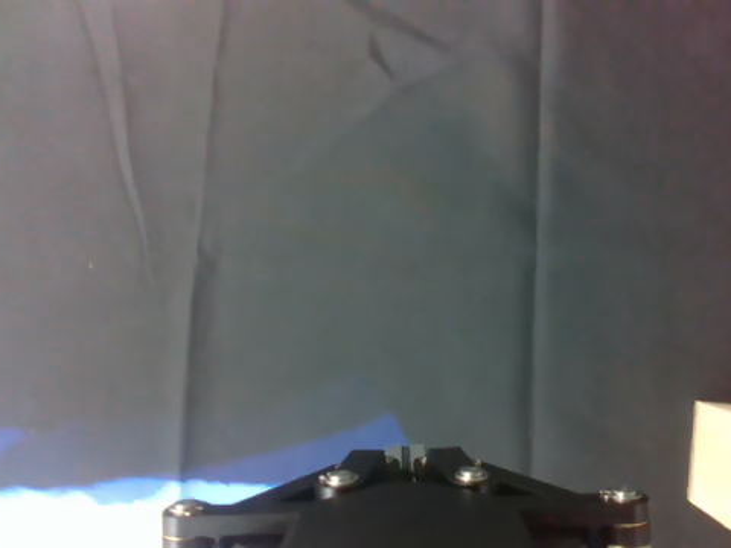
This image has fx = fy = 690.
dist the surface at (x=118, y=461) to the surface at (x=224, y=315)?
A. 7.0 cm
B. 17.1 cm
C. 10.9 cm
C
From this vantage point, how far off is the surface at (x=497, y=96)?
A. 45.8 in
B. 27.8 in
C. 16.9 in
C
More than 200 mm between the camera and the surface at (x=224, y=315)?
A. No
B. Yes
B
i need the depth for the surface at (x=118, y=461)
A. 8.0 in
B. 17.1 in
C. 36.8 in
B
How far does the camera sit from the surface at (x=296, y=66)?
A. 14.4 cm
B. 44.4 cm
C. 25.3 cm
B
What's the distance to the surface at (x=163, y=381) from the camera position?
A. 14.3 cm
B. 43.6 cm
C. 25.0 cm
B
